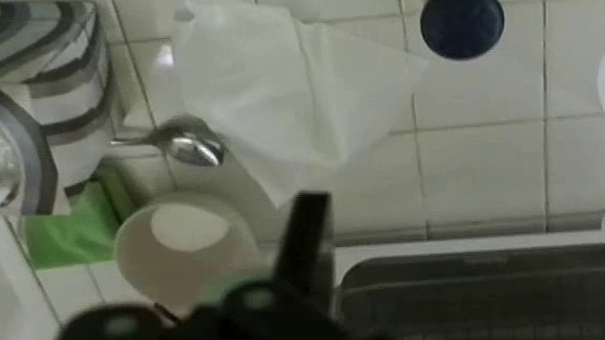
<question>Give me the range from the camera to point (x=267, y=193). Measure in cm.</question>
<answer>Point (x=267, y=193) sits about 70.6 cm away.</answer>
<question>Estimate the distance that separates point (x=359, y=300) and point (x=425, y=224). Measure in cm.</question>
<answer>My estimate is 9.8 cm.</answer>
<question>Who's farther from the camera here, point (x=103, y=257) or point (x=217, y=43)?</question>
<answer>Point (x=103, y=257) is further away.</answer>
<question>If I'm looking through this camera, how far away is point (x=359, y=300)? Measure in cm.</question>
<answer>Looks like 69.3 cm.</answer>
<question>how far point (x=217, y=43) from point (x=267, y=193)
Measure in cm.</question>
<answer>Approximately 14.7 cm.</answer>
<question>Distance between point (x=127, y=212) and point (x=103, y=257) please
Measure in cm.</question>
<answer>Approximately 5.8 cm.</answer>
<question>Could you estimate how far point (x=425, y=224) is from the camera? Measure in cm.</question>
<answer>Close to 72.7 cm.</answer>
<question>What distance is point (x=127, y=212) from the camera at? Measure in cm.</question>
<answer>Close to 74.1 cm.</answer>
